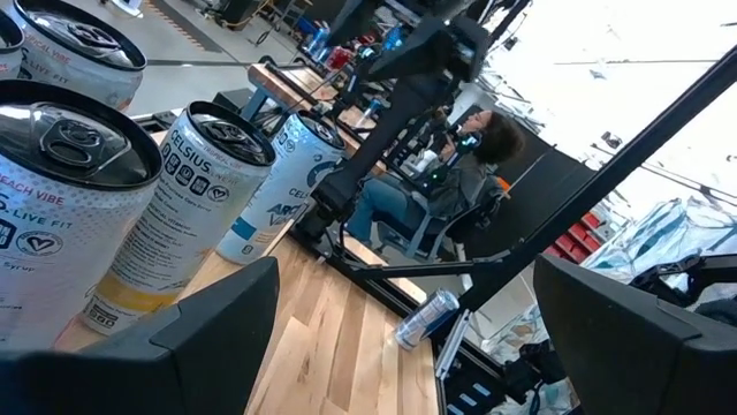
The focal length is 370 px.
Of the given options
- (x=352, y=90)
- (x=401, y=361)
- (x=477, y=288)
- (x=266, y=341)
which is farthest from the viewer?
(x=352, y=90)

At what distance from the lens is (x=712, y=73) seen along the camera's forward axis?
0.638 m

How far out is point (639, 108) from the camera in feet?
13.746

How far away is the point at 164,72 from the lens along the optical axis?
9.997 feet

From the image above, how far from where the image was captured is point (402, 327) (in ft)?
2.462

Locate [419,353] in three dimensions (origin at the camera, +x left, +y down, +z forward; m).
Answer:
(-0.101, 0.293, 0.767)

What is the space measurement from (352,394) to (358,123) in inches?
66.14

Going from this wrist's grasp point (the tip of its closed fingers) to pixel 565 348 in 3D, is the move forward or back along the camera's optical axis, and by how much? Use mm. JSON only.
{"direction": "back", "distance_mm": 19}

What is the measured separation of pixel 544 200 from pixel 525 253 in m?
3.644

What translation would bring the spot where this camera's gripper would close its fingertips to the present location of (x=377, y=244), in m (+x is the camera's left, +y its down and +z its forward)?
(-0.035, 0.224, 2.563)

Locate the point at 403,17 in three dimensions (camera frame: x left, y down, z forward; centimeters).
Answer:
(-3.2, -19.0, 36.5)

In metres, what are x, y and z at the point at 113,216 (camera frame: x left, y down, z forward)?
(0.086, 0.002, 0.124)

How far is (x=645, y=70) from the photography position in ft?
12.861

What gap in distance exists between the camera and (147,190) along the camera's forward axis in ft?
0.435

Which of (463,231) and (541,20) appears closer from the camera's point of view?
(463,231)

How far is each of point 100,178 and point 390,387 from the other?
0.605 m

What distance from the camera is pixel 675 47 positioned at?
3.415 m

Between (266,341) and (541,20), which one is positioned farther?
(541,20)

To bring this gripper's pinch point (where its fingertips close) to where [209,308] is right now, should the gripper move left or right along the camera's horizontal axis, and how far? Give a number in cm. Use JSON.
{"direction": "left", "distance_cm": 4.1}

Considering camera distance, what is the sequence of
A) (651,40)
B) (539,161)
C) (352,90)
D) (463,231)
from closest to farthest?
(352,90)
(463,231)
(651,40)
(539,161)

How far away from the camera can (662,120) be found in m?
0.670

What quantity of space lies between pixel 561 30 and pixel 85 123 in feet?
17.812

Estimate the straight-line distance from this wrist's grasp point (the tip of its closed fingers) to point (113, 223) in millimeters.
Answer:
100

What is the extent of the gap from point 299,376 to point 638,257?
2.550 meters

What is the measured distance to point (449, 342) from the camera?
2.576 feet

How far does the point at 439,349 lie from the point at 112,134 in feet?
2.595

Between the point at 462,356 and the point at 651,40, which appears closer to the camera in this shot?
the point at 462,356
